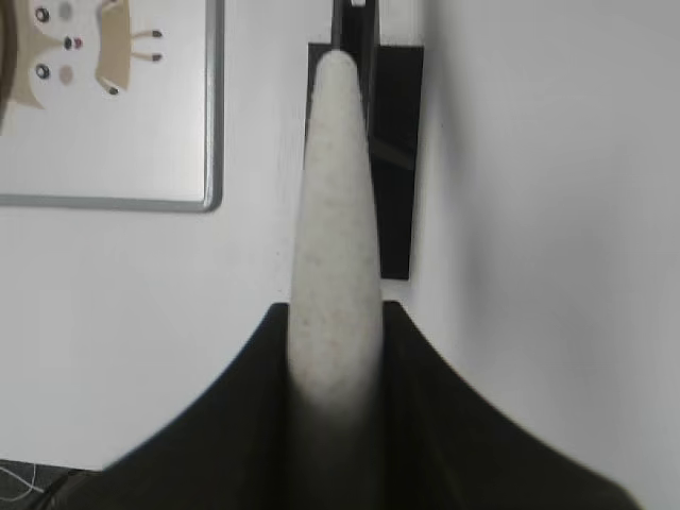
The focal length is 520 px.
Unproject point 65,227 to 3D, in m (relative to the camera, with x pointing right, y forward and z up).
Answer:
(-0.203, 0.385, 0.006)

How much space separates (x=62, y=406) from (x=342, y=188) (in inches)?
15.30

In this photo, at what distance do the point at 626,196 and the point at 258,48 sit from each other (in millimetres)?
269

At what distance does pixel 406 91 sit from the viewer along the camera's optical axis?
0.356m

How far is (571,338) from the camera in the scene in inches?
14.32

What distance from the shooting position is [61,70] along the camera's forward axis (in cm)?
37.1

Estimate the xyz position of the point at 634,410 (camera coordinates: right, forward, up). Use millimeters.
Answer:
(203, 365, -121)

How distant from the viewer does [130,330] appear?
38.8cm

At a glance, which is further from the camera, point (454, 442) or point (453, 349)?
point (453, 349)

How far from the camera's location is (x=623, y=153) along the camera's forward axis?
1.147 ft

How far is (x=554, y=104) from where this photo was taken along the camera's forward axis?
1.149ft

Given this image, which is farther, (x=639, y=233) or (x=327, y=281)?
(x=639, y=233)

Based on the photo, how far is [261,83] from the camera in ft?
1.198

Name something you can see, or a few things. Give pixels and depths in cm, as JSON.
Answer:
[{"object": "black stand", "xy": [394, 158], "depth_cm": 30.6}]

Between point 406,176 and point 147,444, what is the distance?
30.7cm

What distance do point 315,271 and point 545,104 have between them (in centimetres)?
30.7

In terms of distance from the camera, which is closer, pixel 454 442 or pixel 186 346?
pixel 454 442

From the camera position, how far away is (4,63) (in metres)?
0.373
